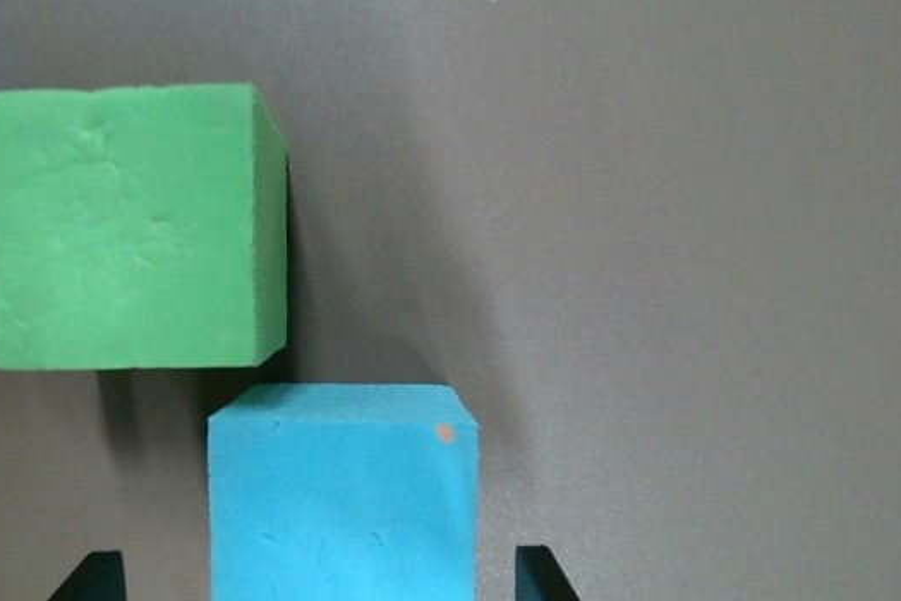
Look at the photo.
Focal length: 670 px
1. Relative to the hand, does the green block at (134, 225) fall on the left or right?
Hmm, left.
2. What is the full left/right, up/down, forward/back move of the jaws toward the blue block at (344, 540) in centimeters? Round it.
1 cm to the right, 1 cm up and 2 cm back, relative to the hand.
